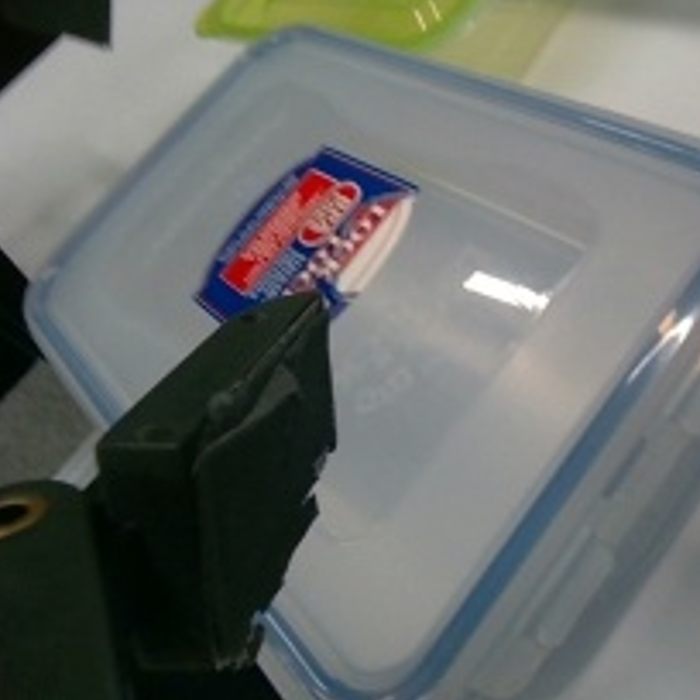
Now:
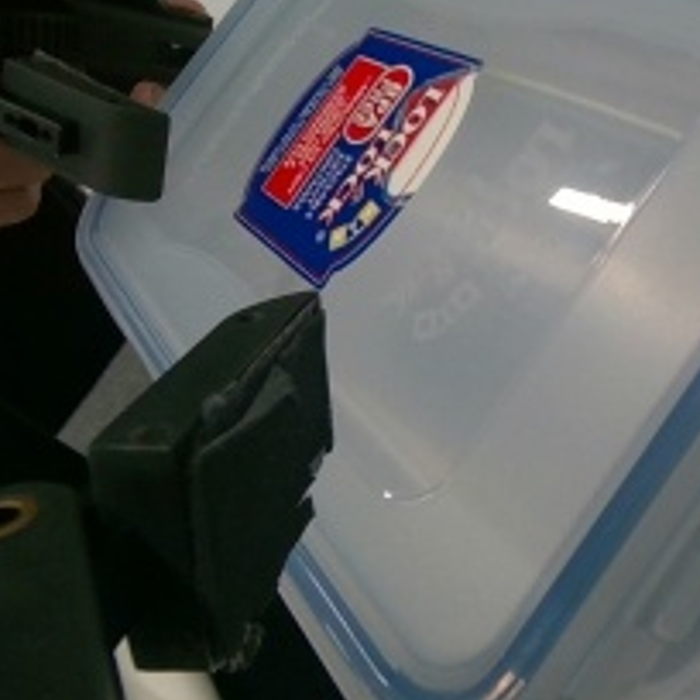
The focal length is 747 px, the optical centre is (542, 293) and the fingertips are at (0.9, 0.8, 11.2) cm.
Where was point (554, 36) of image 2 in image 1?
[478, 171]
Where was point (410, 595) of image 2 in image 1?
[345, 618]
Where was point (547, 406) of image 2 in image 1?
[463, 465]
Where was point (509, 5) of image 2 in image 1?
[442, 141]
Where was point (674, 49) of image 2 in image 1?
[571, 193]
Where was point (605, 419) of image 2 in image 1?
[508, 474]
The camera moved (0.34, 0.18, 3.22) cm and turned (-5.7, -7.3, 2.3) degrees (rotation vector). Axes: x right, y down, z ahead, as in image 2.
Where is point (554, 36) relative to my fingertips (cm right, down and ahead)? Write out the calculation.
Same point in image 1: (478, 171)
Lens distortion: small
Without the rotation = (478, 171) rotated by (5.7, 7.3, -2.3) degrees = (567, 94)
Shift in y = 94 − 36 = 58 px
Pixels from centre = 94 − 293 = -199 px
Depth = (focal length × move down − pixels from centre × move ahead) / shift = (747 × 0.18 − (-199) × 3.22) / 58 = (134.46 − (-640.78)) / 58 = 775.24 / 58 = 13.4 cm
Right of the camera = (x − centre x) × depth / focal length = (554 − 542) × 13.4 / 747 = 0.2 cm
Down from the camera = (y − centre y) × depth / focal length = (36 − 293) × 13.4 / 747 = -4.6 cm
Offset = (right, down, depth) − fingertips = (0.2, -4.6, 13.4) − (0.9, 0.8, 11.2) = (-0.7, -5.4, 2.2) cm
Between the fingers? no
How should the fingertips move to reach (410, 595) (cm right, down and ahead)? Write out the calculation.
Same point in image 1: (345, 618)
Lens distortion: small
Without the rotation = (345, 618) rotated by (5.7, 7.3, -2.3) degrees = (460, 532)
Shift in y = 532 − 595 = -63 px
Pixels from centre = 532 − 293 = 239 px
Depth = (focal length × move down − pixels from centre × move ahead) / shift = (747 × 0.18 − 239 × 3.22) / (-63) = (134.46 − 769.58) / (-63) = -635.12 / (-63) = 10.1 cm
Right of the camera = (x − centre x) × depth / focal length = (410 − 542) × 10.1 / 747 = -1.8 cm
Down from the camera = (y − centre y) × depth / focal length = (595 − 293) × 10.1 / 747 = 4.1 cm
Offset = (right, down, depth) − fingertips = (-1.8, 4.1, 10.1) − (0.9, 0.8, 11.2) = (-2.7, 3.3, -1.1) cm
Between the fingers? no
